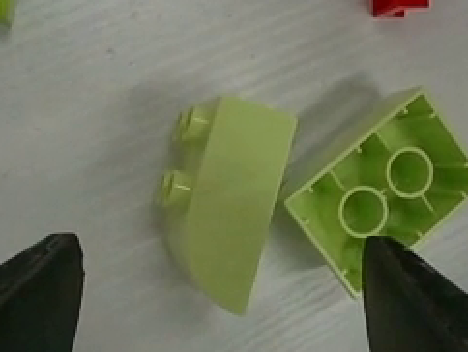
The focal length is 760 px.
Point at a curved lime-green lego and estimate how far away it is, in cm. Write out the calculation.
Pixel: (233, 144)
Edges: (195, 282), (243, 99)
Apparent size = √((243 - 195)² + (282 - 99)²) = 189 px
Physical size ≈ 4.3 cm
Depth = focal length · physical size / apparent size = 760 · 4.3 / 189 = 17.3 cm
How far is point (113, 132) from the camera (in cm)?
19.5
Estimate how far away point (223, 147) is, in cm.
17.2
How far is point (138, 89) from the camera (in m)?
0.197
